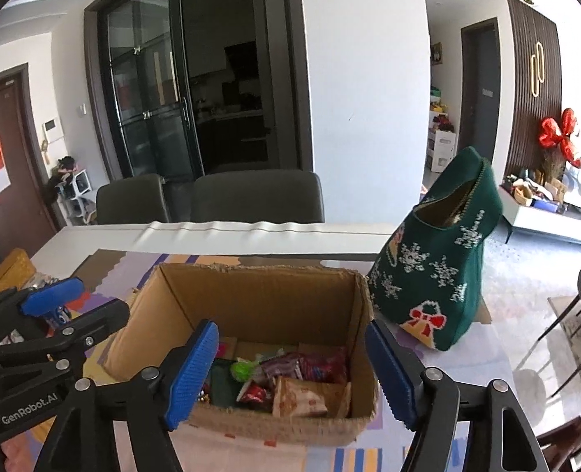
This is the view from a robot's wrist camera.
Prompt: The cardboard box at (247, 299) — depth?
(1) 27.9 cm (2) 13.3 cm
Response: 1

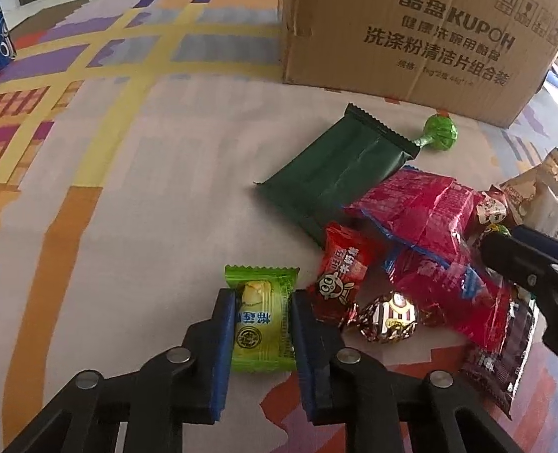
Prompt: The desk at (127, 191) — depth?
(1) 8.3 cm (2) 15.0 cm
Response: 2

